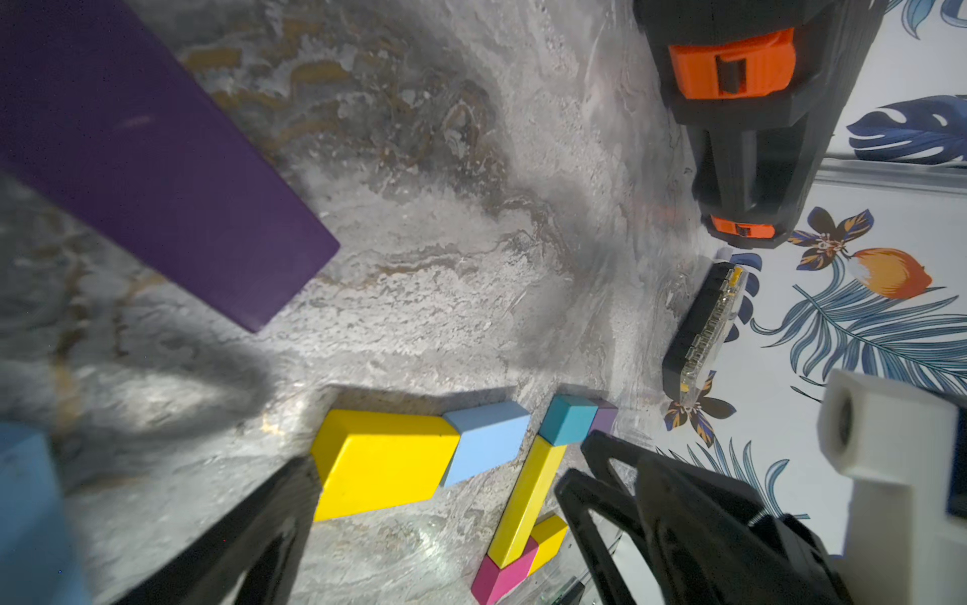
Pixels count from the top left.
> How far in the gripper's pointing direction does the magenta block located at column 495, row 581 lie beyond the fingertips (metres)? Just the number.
0.063
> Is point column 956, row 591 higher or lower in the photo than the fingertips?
lower
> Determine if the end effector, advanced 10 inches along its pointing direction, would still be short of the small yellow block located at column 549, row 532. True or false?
false
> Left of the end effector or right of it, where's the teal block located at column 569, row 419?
right
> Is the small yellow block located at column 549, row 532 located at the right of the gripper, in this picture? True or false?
true
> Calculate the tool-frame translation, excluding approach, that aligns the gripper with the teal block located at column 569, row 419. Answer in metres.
0.067 right and 0.100 down
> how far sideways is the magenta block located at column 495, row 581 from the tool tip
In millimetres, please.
14 right
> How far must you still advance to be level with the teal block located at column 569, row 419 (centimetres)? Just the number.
11.4
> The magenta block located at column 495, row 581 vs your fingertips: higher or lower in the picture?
lower
